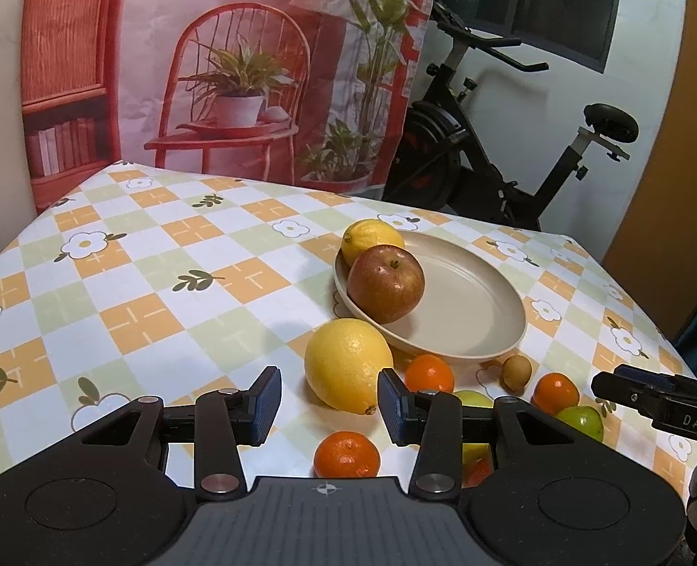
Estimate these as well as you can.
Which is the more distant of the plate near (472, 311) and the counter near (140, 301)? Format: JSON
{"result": "plate"}

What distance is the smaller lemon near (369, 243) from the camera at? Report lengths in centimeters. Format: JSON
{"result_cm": 32.4}

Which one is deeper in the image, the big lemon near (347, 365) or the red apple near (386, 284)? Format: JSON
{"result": "red apple"}

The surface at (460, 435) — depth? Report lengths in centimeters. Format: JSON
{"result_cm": 8.0}

